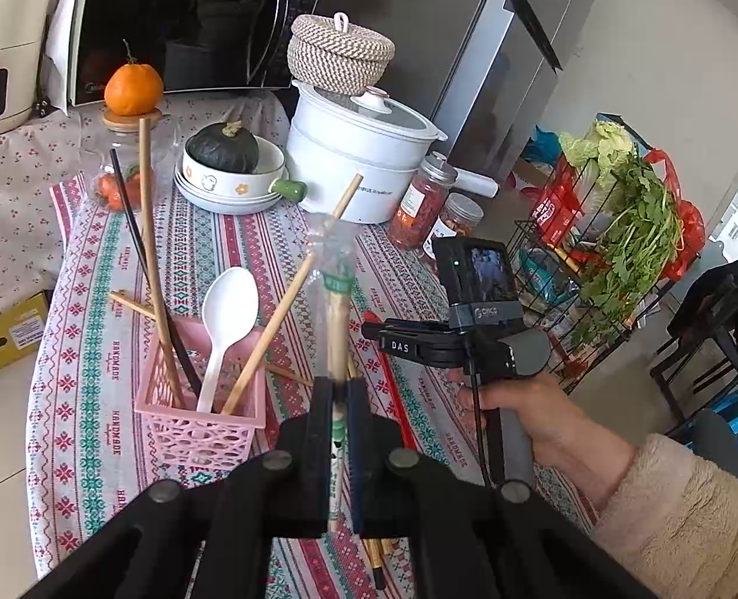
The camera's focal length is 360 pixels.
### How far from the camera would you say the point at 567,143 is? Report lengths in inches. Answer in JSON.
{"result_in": 18.3}

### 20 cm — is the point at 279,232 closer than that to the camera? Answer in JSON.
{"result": false}

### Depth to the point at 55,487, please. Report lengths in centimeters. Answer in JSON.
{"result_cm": 16.7}

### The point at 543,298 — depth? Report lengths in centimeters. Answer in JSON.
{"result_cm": 61.0}

